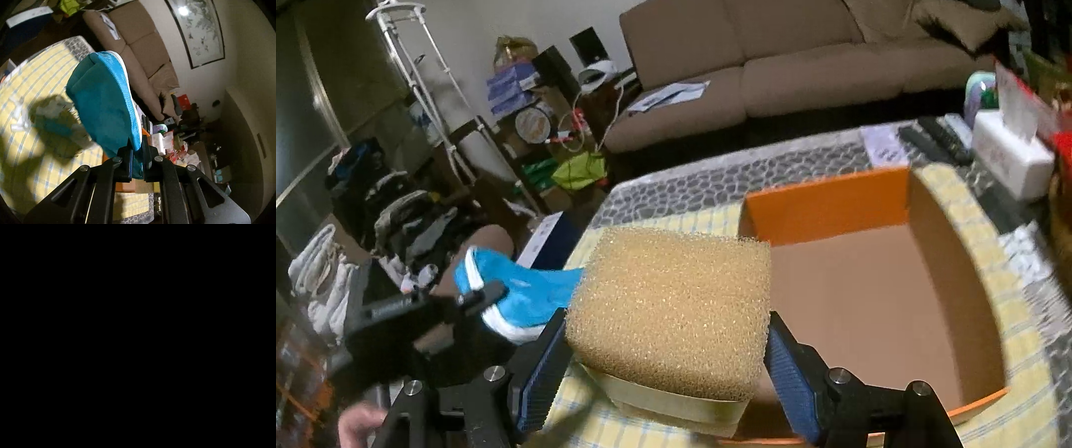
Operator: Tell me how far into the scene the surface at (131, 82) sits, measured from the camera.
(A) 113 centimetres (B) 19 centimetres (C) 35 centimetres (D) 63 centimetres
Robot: (A) 113 centimetres
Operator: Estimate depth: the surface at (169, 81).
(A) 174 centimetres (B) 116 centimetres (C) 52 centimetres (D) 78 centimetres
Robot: (A) 174 centimetres
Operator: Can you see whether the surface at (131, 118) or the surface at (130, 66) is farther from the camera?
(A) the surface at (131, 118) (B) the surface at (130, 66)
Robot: (B) the surface at (130, 66)
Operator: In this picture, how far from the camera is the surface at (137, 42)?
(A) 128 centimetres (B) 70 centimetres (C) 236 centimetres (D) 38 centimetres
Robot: (A) 128 centimetres
